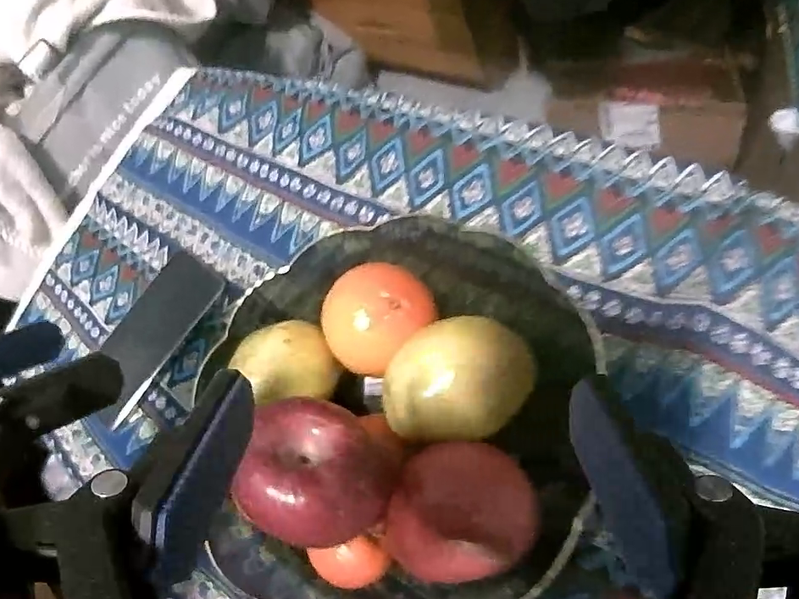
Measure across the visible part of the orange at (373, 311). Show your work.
Physical size ≈ 6.3 cm
Opposite edges: (333, 354), (411, 273)
Apparent size = sqrt((411 - 333)^2 + (354 - 273)^2) = 112 px
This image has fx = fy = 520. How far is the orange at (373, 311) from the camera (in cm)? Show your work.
Depth = focal length * physical size / apparent size = 520 * 6.3 / 112 = 29.2 cm
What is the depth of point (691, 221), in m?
0.28
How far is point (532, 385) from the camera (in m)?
0.26
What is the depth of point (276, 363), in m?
0.27
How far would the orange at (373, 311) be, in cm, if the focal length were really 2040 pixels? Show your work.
Depth = focal length * physical size / apparent size = 2040 * 6.3 / 112 = 114.8 cm
